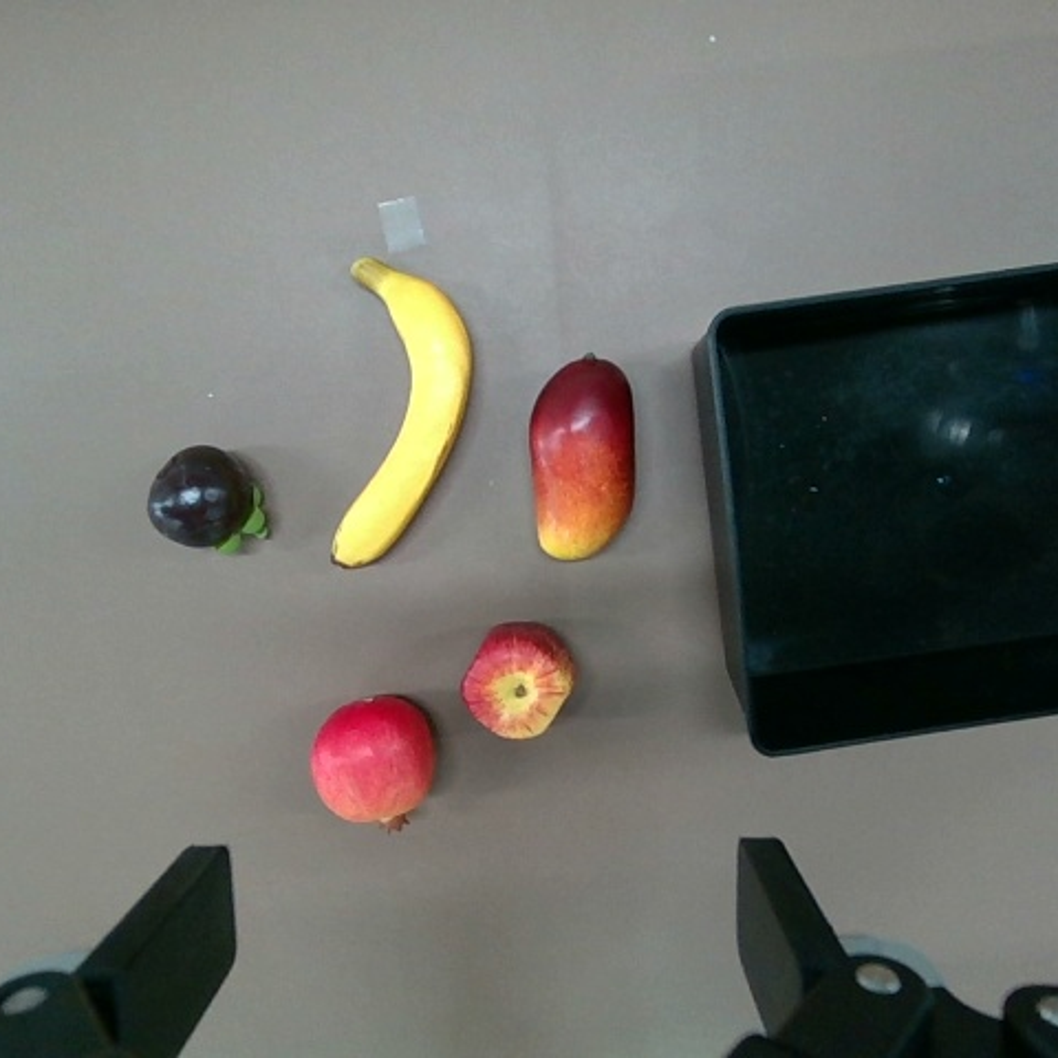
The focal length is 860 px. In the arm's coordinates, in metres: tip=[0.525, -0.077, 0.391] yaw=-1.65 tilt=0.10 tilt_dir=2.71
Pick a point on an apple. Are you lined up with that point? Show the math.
Apple: pixel (521, 677)
Where the gripper would land: (547, 535)
Error right in the picture ≈ -0.016 m
Error up in the picture ≈ -0.084 m
Picture right, in the arm's axes = (cos(yaw), sin(yaw)) = (cos(-1.65), sin(-1.65)) = (-0.079, -0.997)
Picture up, in the arm's axes = (-sin(yaw), cos(yaw)) = (0.997, -0.079)
Move = error right × picture right + error up × picture up = -0.016 × (-0.079, -0.997) + (-0.084) × (0.997, -0.079) = (-0.082, 0.023) m
New position = tip + move = (0.525, -0.077) + (-0.082, 0.023) = (0.443, -0.054) m
Distance to move = √((-0.082)² + 0.023²) = 0.085 m
Lined up (within 0.02 m)? 0.085 ≥ 0.02, so no
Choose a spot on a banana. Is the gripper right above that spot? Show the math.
Banana: pixel (433, 331)
Where the gripper would land: (547, 535)
Error right in the picture ≈ -0.067 m
Error up in the picture ≈ 0.122 m
Picture right, in the arm's axes = (cos(yaw), sin(yaw)) = (cos(-1.65), sin(-1.65)) = (-0.079, -0.997)
Picture up, in the arm's axes = (-sin(yaw), cos(yaw)) = (0.997, -0.079)
Move = error right × picture right + error up × picture up = -0.067 × (-0.079, -0.997) + 0.122 × (0.997, -0.079) = (0.127, 0.057) m
New position = tip + move = (0.525, -0.077) + (0.127, 0.057) = (0.652, -0.020) m
Distance to move = √(0.127² + 0.057²) = 0.139 m
Lined up (within 0.02 m)? 0.139 ≥ 0.02, so no
